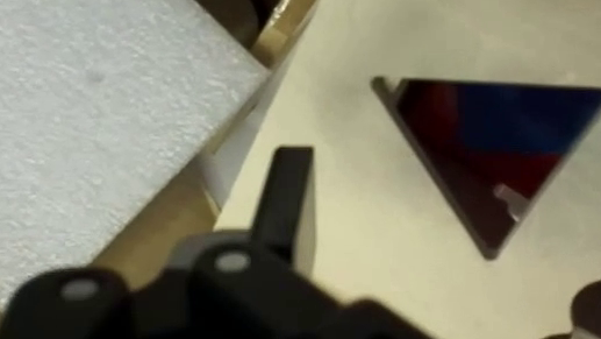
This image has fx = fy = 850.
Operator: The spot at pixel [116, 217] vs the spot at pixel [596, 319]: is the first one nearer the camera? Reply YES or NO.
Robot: NO.
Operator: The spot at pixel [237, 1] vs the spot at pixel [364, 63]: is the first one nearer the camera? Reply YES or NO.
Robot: NO.
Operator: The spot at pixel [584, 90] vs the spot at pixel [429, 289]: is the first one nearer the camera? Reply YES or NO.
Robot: YES.
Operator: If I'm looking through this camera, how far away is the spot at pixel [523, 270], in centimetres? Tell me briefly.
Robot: It's 18.8 cm away.
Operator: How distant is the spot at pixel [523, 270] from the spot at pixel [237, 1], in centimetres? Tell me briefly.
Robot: Best guess: 17.3 cm.
